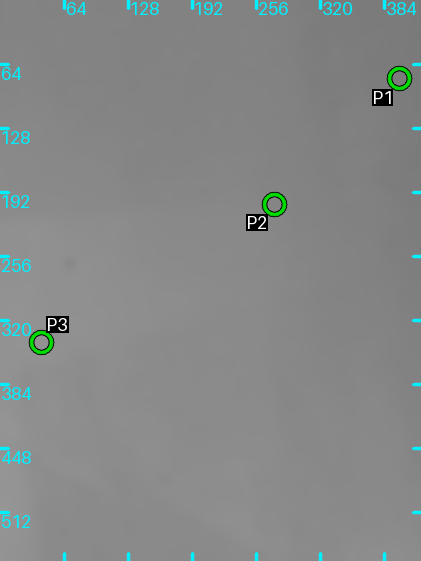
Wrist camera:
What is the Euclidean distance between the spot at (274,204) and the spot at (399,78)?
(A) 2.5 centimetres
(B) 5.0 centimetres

B

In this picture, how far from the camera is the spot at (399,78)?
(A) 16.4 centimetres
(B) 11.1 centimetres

A

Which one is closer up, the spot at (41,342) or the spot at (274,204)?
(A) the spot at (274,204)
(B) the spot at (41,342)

A

